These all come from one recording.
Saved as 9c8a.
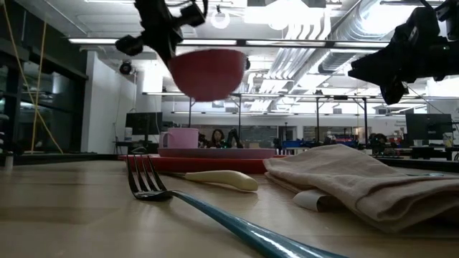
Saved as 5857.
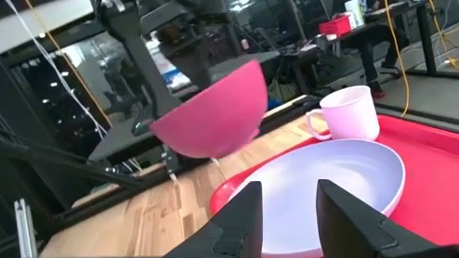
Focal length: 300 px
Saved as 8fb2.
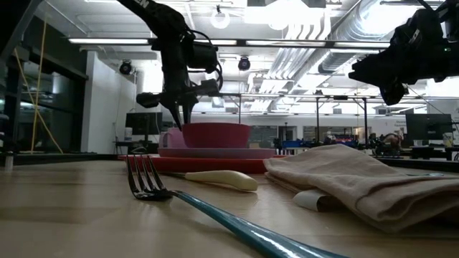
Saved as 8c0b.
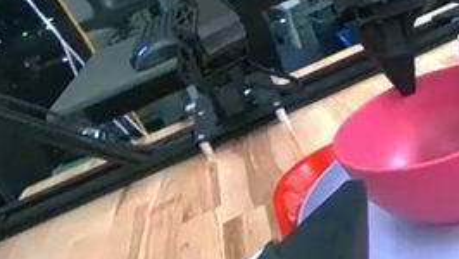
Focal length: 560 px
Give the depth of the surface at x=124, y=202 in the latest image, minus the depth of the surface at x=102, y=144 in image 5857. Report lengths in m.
-0.5
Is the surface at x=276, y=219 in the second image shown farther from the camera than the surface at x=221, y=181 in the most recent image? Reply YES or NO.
NO.
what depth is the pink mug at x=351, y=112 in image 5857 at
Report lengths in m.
0.5
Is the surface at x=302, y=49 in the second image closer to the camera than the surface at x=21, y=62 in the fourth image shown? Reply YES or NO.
YES.
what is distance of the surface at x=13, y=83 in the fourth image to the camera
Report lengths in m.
3.7
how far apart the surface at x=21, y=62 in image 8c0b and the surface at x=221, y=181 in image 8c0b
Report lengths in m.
3.2
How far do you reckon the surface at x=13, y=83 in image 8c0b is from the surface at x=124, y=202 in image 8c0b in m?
3.1
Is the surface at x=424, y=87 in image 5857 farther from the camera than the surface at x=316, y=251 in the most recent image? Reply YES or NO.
YES.
